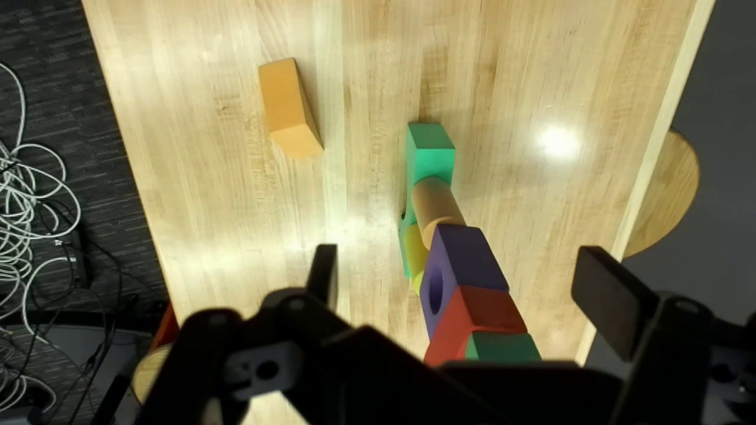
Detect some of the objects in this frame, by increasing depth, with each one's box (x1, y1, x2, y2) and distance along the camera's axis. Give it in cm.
green block: [465, 332, 542, 364]; 24.7 cm
orange block: [424, 285, 527, 366]; 26.6 cm
purple block: [420, 224, 509, 338]; 31.7 cm
orange block: [411, 176, 465, 249]; 37.8 cm
green block: [399, 123, 455, 277]; 40.6 cm
orange block: [259, 58, 323, 158]; 40.6 cm
yellow block: [404, 223, 428, 295]; 40.8 cm

